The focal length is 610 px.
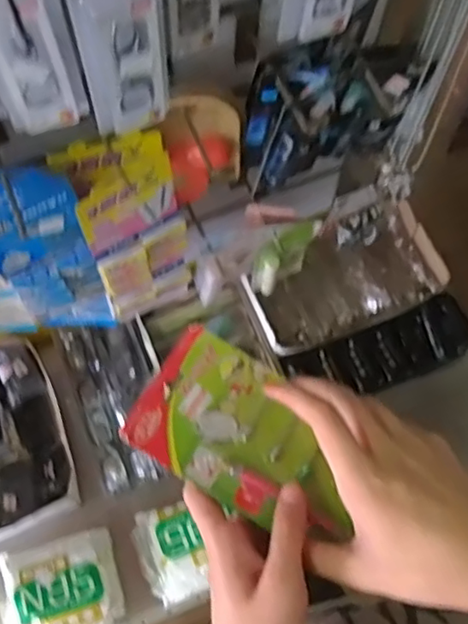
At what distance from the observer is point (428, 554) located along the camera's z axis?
34.3 cm

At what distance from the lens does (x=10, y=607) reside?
2.261ft

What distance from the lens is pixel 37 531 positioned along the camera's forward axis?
79.3cm

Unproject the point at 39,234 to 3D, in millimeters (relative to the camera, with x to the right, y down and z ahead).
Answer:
(-184, -72, 573)

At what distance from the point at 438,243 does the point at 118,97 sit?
1.978 m

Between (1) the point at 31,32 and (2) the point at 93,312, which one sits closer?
(1) the point at 31,32

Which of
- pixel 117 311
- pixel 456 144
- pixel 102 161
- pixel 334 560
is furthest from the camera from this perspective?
pixel 456 144

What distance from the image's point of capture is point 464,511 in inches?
13.66

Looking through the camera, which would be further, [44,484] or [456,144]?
[456,144]

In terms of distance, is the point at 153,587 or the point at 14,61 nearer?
the point at 14,61

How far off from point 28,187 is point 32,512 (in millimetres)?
489

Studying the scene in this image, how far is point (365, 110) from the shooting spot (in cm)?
64.4

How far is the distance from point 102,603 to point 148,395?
42.0 cm

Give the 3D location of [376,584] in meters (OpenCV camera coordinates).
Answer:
(0.084, 0.162, 0.352)

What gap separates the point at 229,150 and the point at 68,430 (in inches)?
18.71

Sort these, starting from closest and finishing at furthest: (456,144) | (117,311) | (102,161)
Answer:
(102,161), (117,311), (456,144)

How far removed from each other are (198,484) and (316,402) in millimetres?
100

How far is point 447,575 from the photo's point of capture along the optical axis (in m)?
0.339

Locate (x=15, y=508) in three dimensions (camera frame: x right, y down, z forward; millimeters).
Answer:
(-302, 273, 805)

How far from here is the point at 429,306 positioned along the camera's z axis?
88.2 cm

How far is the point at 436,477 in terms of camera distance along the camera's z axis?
1.188 ft

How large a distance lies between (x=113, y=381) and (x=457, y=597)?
61.7 cm

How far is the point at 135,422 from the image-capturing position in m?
0.405
